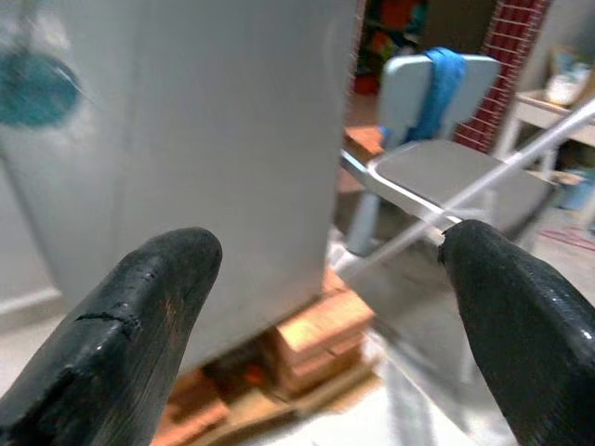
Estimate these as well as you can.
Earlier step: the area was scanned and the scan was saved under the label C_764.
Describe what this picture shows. Two dark gripper fingers reach into a cluttered space with a large grey panel, reddish-brown bricks beneath it and a grey chair with a blue cloth over its back.
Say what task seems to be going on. Unclear; the gripper is open and holding nothing
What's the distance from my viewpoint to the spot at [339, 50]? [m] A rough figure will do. 0.51 m
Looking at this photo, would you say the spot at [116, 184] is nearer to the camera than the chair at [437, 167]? yes
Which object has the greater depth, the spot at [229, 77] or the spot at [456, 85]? the spot at [456, 85]
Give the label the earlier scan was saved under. C_764
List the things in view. Black gripper fingers, grey panel, chair, blue cloth, bricks, pale diagonal bar
